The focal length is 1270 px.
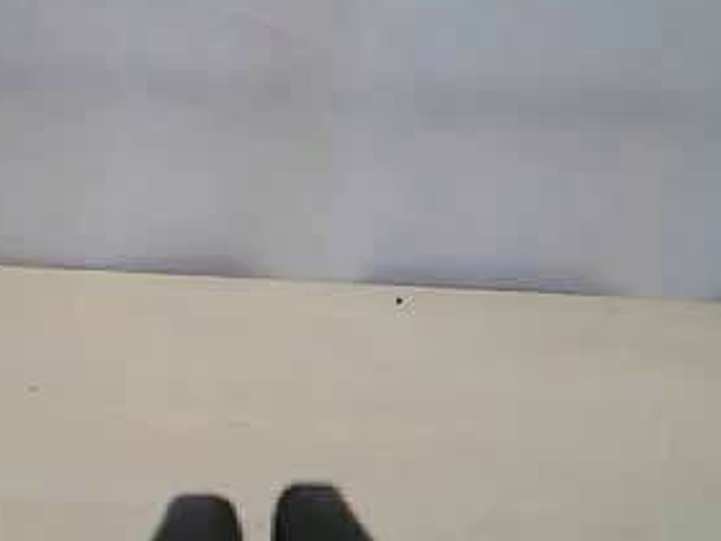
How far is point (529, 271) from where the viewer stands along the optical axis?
0.744 metres

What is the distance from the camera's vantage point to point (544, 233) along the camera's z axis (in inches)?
28.95

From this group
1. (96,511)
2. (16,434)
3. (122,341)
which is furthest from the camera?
(122,341)

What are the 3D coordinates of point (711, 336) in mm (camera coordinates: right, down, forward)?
(186, 35, 711)

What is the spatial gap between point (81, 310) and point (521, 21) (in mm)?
277

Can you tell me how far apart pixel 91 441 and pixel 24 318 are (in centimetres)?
12.8

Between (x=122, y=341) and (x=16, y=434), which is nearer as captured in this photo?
(x=16, y=434)

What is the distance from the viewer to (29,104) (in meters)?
0.673

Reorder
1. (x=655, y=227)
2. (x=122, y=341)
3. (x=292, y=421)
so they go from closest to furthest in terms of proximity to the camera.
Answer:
(x=292, y=421) < (x=122, y=341) < (x=655, y=227)

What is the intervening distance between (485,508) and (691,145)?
0.933 feet

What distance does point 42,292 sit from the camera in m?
0.675

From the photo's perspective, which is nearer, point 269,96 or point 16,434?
point 16,434

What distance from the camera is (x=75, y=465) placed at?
1.715ft

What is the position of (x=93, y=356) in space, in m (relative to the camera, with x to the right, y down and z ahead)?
(-0.131, 0.042, 0.613)

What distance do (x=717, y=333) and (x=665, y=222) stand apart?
6.9cm

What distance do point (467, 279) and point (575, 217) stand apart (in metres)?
0.069

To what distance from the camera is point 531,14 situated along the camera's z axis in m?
0.682

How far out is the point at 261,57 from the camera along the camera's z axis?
2.220ft

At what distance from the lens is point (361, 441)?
0.567m

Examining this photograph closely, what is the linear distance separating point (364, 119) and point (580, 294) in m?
0.163

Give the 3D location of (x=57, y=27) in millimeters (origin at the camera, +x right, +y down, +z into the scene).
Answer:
(-159, -129, 659)

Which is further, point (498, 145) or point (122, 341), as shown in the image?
point (498, 145)

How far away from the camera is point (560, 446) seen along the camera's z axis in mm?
582
